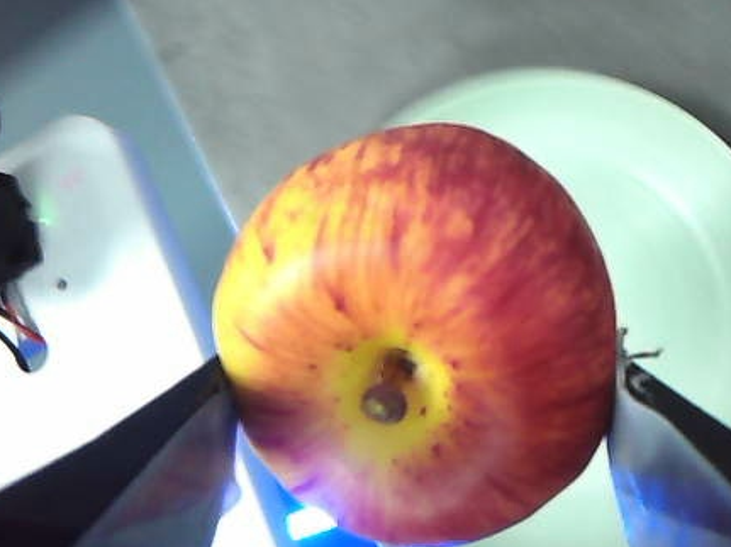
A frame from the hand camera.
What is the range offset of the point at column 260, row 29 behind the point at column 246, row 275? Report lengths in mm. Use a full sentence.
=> The camera's distance to the point at column 260, row 29 is greater than its distance to the point at column 246, row 275 by 275 mm.
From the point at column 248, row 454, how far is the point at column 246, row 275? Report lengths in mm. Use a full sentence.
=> The distance separating the point at column 248, row 454 and the point at column 246, row 275 is roughly 271 mm.
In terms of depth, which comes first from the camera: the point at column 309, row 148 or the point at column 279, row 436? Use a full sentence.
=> Of the point at column 309, row 148 and the point at column 279, row 436, the shallower in depth is the point at column 279, row 436.
